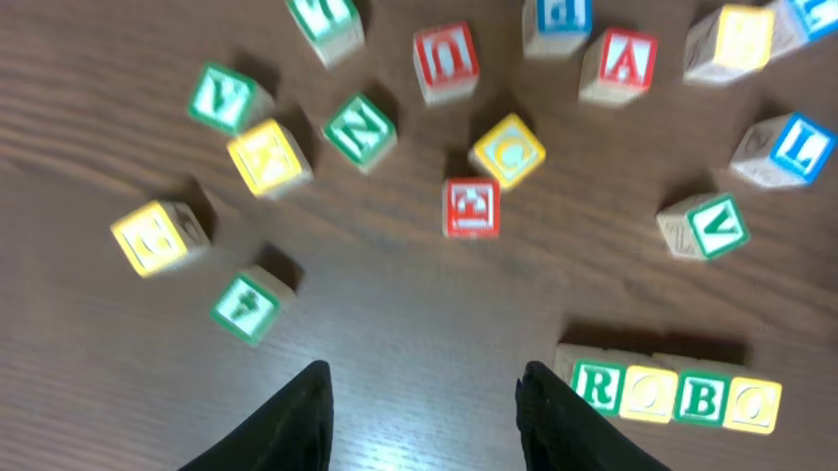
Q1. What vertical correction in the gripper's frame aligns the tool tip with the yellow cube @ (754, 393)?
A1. 4.5 inches down

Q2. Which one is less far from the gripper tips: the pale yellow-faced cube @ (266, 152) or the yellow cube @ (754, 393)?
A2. The pale yellow-faced cube

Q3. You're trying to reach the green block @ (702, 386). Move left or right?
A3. Right

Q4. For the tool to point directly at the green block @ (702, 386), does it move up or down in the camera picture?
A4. Down

